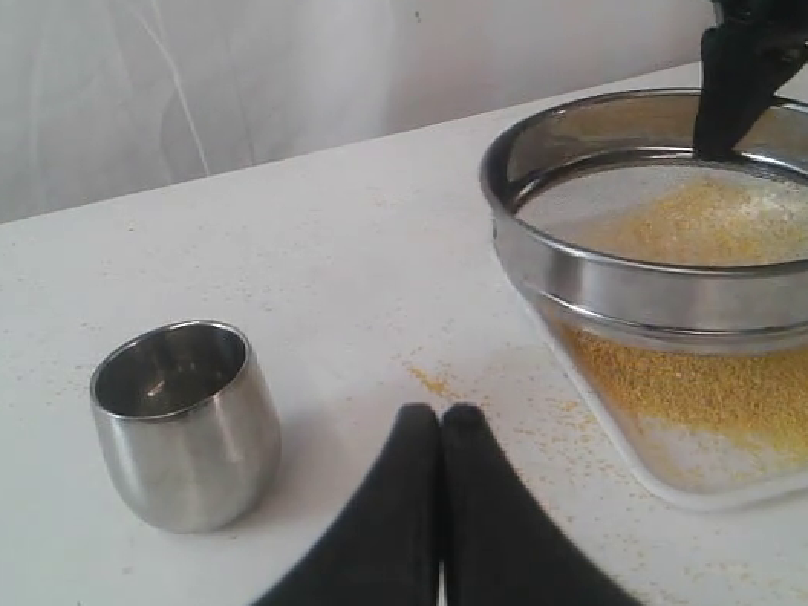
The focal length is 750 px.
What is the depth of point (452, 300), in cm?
48.5
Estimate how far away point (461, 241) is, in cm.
55.4
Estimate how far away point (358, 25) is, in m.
0.761
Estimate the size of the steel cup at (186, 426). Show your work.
Physical span ≈ 9.5 cm
Edge pixels: (154, 329), (221, 528)
Apparent span = sqrt((221 - 154)^2 + (528 - 329)^2) = 210 px
